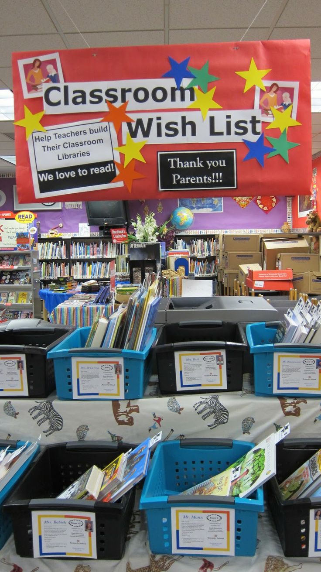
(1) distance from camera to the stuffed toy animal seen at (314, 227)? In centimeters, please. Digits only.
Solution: 407.9
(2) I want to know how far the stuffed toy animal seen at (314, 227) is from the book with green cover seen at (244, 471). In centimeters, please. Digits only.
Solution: 320.5
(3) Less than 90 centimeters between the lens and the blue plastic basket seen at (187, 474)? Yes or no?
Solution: no
